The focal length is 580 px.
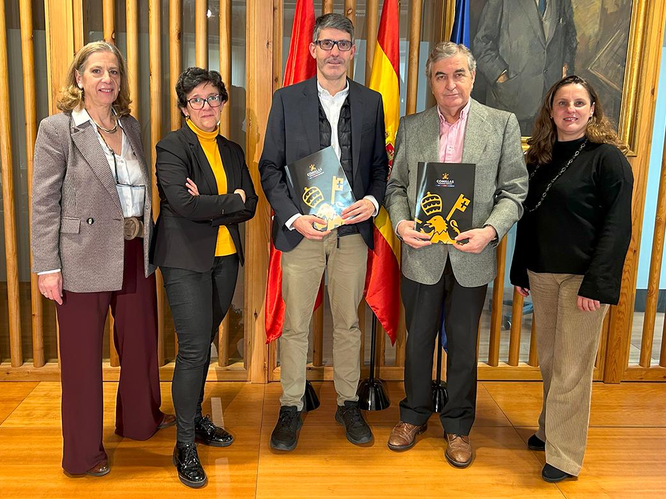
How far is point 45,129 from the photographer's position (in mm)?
2257

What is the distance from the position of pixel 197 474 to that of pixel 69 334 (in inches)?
31.4

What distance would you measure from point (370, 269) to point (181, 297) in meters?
1.06

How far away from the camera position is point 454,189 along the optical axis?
2.51 meters

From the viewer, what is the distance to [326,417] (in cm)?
314

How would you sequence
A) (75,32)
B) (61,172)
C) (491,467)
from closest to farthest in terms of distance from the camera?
(61,172) → (491,467) → (75,32)

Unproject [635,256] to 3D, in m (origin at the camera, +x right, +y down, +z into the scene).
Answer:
(1.84, 0.04, 3.57)

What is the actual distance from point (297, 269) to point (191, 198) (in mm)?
645

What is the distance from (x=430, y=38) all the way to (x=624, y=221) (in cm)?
174

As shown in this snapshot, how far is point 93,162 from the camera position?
230cm

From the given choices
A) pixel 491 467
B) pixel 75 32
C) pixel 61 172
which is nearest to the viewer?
pixel 61 172

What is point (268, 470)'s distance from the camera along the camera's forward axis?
2605 mm

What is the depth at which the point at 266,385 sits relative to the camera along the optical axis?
3.54m

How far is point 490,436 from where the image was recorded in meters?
2.99

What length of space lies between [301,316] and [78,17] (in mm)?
2075

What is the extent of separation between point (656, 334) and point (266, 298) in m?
3.17

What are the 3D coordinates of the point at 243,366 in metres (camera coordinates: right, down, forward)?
(-0.56, 0.73, 3.63)

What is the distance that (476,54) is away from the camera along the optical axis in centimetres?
343

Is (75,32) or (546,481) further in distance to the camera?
(75,32)

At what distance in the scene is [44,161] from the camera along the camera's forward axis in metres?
2.25

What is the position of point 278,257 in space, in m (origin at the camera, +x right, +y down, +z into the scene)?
(-0.29, 0.04, 3.09)

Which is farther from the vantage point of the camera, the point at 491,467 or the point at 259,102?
the point at 259,102
